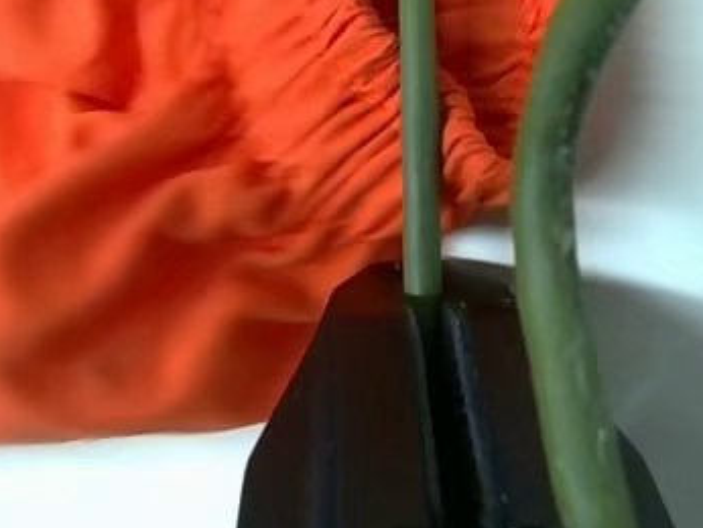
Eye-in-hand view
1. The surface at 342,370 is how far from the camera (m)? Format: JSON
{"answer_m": 0.069}
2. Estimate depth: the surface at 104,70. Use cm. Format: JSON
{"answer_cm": 10.5}
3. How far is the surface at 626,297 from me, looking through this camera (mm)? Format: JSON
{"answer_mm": 88}
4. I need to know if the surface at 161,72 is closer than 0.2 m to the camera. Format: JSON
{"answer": true}
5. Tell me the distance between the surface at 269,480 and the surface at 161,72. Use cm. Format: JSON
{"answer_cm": 5.7}
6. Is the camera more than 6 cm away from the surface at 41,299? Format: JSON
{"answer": true}
